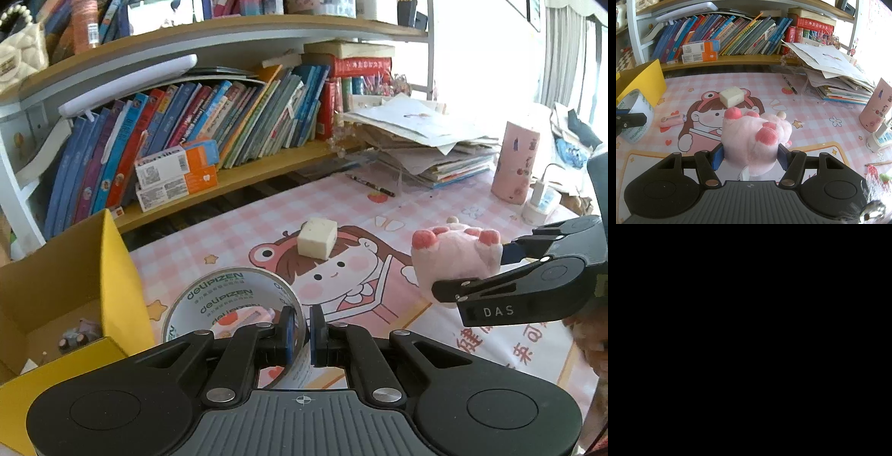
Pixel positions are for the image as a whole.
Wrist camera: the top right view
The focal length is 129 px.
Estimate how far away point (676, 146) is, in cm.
22.8
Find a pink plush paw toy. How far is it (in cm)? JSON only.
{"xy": [754, 136], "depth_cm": 11.6}
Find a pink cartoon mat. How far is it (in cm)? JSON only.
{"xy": [805, 110], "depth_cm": 32.0}
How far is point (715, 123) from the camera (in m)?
0.279
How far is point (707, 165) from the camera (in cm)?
7.3
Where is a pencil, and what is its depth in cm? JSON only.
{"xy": [789, 84], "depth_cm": 40.8}
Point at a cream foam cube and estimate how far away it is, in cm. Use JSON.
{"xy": [731, 97], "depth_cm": 30.1}
